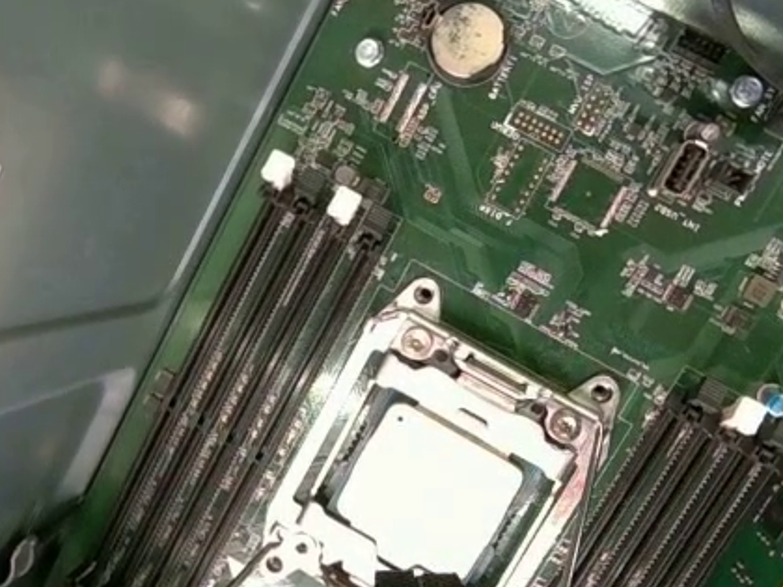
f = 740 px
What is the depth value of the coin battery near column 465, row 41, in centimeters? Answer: about 19.7 centimeters
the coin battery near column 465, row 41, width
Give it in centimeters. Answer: about 2.0 centimeters
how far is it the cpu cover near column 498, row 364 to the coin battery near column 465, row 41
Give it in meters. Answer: about 0.088 meters
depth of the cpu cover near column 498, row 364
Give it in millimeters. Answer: about 204 millimeters
